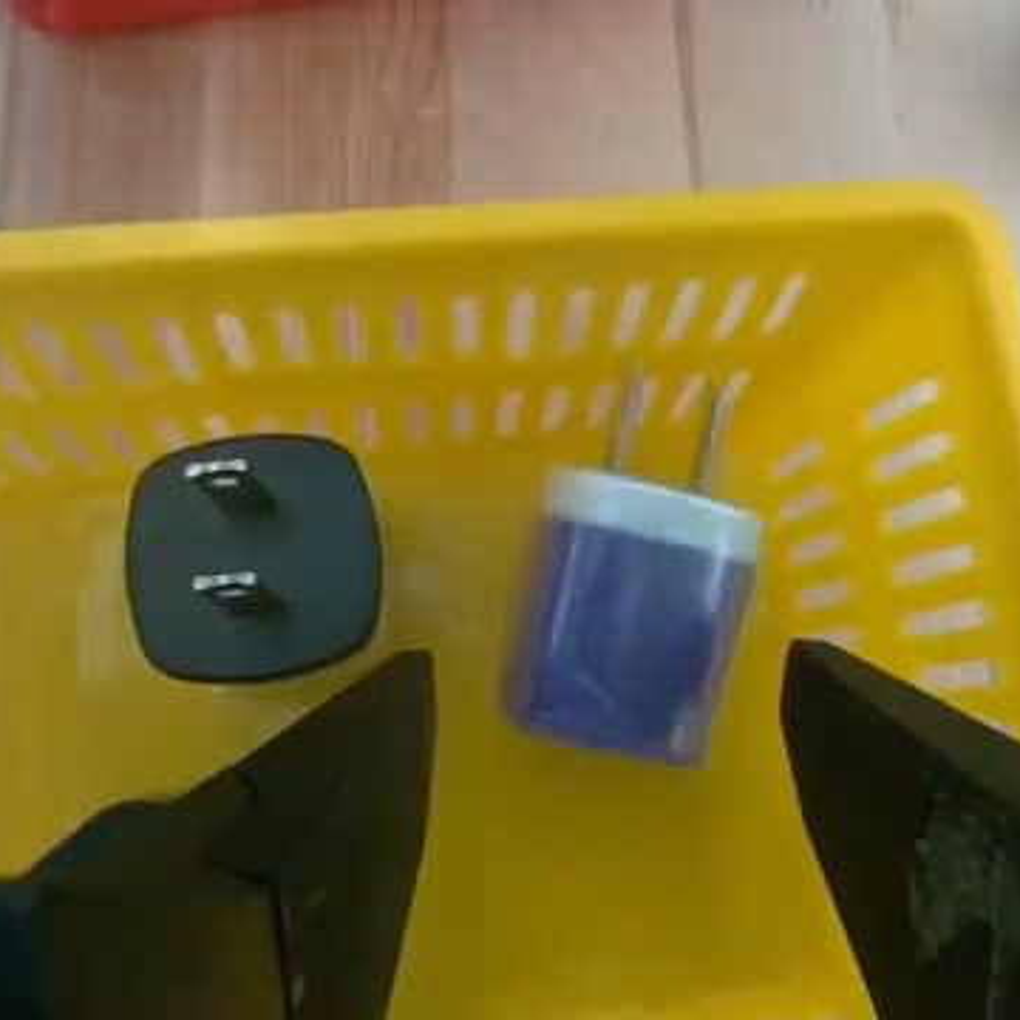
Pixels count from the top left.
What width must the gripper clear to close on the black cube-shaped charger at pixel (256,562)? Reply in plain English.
The breadth of the black cube-shaped charger at pixel (256,562) is about 29 millimeters.
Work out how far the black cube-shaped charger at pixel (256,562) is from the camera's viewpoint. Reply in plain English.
The camera sees the black cube-shaped charger at pixel (256,562) at a depth of 107 millimeters.
